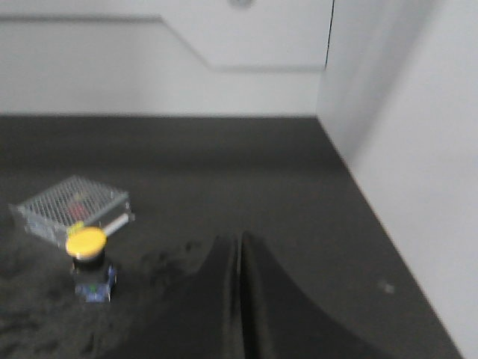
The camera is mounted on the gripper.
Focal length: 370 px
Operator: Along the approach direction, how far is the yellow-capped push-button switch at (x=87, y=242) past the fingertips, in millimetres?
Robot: Approx. 226 millimetres.
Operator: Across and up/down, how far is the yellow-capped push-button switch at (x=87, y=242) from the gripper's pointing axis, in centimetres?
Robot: Shift 15.1 centimetres to the left and 13.7 centimetres down.
